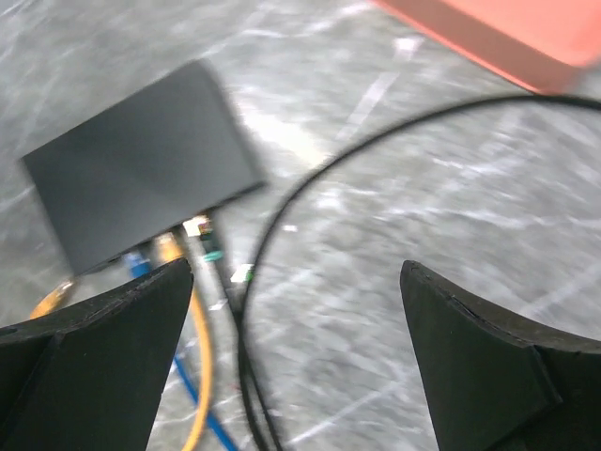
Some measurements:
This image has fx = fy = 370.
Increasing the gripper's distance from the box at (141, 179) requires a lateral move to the right.
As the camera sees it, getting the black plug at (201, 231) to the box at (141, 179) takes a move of 0.041 m to the left, 0.037 m up and 0.008 m back.
